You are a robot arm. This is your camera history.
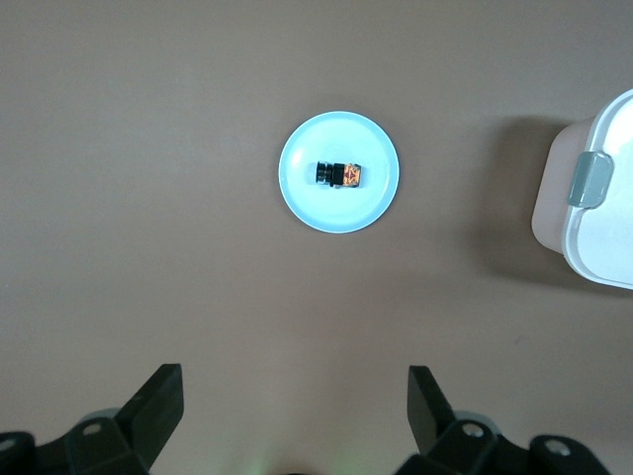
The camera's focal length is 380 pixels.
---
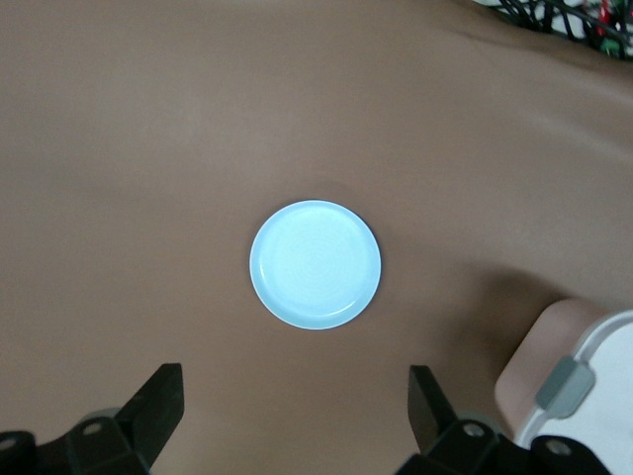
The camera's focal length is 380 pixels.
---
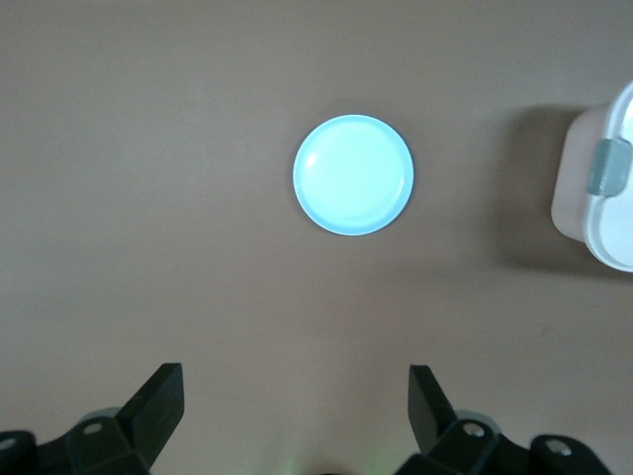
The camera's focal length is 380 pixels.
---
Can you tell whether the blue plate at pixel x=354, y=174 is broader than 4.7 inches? yes
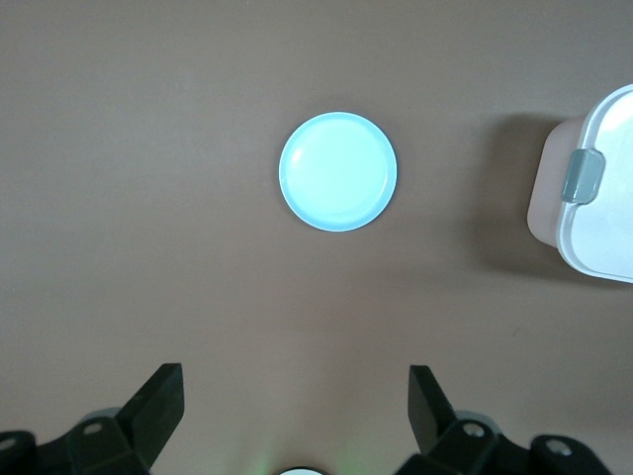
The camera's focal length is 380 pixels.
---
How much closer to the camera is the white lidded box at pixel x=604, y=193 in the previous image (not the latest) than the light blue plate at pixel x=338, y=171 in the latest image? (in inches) 6.7 inches
